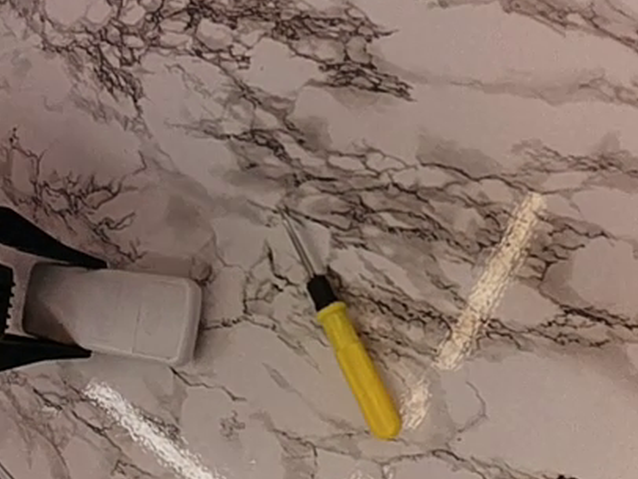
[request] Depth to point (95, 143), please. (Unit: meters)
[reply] 0.395 m
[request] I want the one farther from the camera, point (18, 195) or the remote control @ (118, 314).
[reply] point (18, 195)
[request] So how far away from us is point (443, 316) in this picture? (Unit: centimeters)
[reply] 30.4 cm
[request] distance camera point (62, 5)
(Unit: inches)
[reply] 17.9 in
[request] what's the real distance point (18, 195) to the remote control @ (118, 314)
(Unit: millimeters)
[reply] 172 mm
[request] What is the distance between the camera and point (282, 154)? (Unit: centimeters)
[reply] 35.4 cm
